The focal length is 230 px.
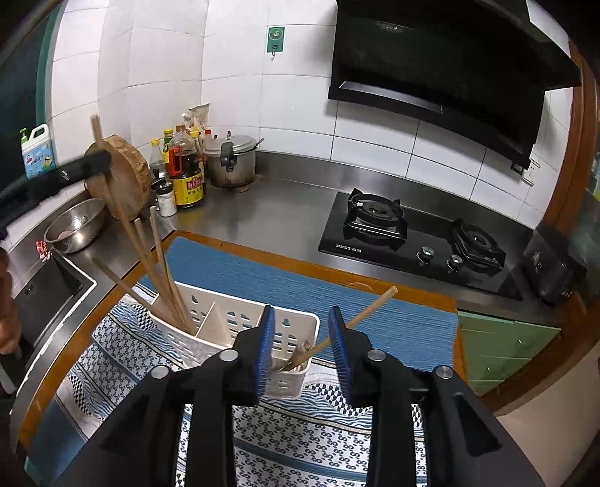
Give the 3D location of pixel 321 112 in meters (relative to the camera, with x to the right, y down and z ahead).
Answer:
(0.092, -0.576, 0.800)

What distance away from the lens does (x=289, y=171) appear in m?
0.972

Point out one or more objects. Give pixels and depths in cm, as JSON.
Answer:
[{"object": "caddy", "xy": [240, 311], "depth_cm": 26.7}, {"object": "blue mat", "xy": [263, 270], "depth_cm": 48.5}]

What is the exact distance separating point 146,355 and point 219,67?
1.126 meters

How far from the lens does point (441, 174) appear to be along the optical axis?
79.8 cm

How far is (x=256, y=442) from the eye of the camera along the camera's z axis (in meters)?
0.232

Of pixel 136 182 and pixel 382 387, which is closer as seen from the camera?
pixel 382 387

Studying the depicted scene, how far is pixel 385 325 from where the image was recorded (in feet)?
1.280

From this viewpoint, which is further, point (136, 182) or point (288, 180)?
point (288, 180)

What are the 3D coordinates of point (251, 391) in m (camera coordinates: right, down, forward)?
(-0.016, 0.046, 0.066)

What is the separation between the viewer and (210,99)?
2.807ft

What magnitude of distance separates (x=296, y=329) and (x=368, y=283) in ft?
0.965

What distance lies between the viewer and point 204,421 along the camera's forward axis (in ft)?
0.161

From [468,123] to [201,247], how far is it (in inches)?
39.43

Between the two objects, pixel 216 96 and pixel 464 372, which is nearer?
pixel 464 372

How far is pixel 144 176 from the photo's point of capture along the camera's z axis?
1.831 ft

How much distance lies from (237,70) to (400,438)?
1.155 meters

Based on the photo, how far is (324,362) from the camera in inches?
13.46
